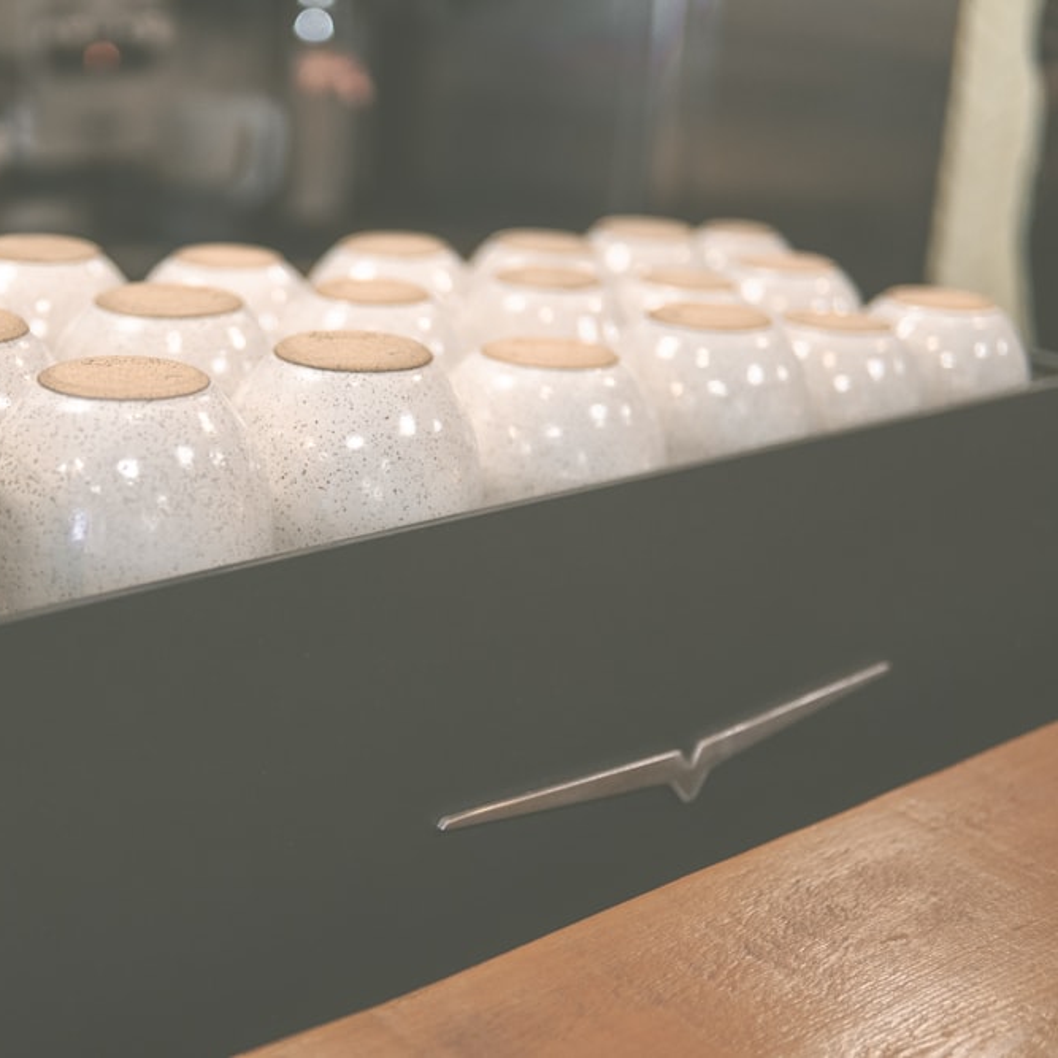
<question>What would a ruler say the cork-colored cup base at pixel <124, 378> is, lengthwise? Round it. Tell me briefly.</question>
<answer>around 2 in</answer>
<question>Report the depth value at the cork-colored cup base at pixel <124, 378>. Round it. Tell me briefly.</question>
<answer>The cork-colored cup base at pixel <124, 378> sits about 36 in away.</answer>
